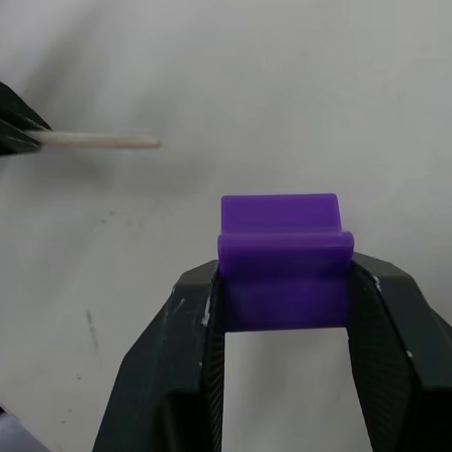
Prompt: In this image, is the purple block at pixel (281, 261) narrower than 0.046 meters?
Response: yes

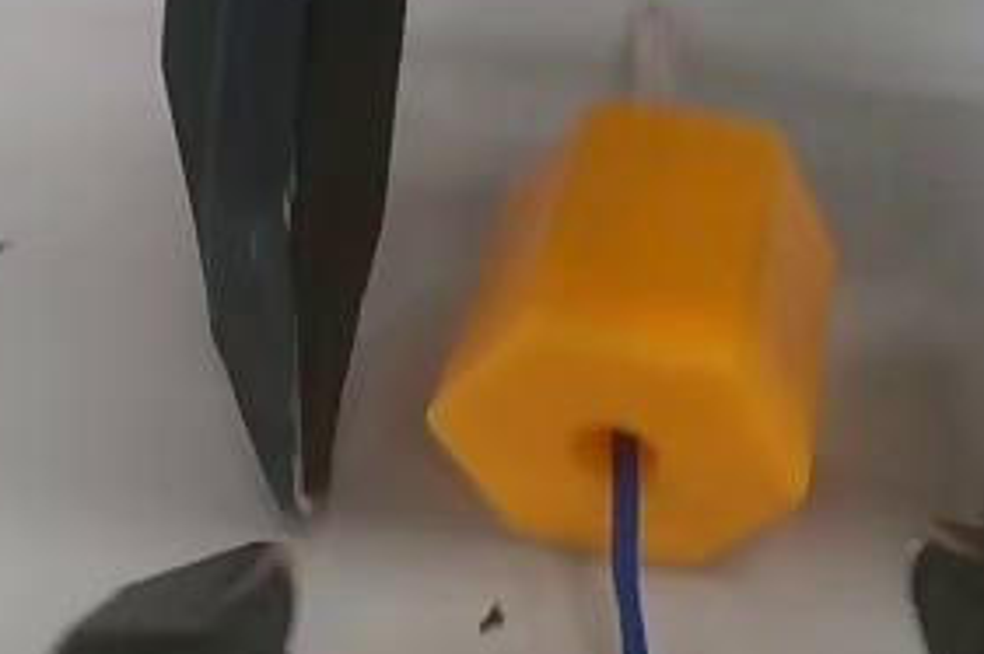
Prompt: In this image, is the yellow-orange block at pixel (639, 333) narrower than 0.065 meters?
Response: yes

